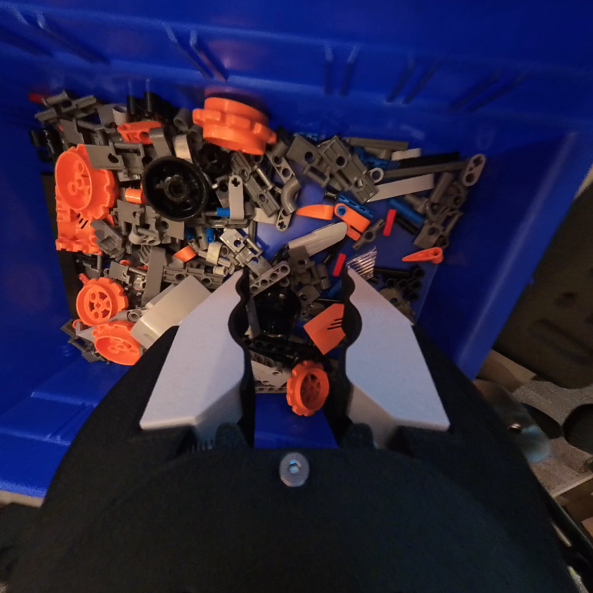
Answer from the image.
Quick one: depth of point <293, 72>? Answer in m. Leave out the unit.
0.086

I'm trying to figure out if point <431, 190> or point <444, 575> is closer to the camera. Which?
point <444, 575>

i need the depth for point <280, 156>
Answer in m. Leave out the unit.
0.136

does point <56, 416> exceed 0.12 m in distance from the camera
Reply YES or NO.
YES

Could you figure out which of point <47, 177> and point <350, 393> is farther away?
point <47, 177>

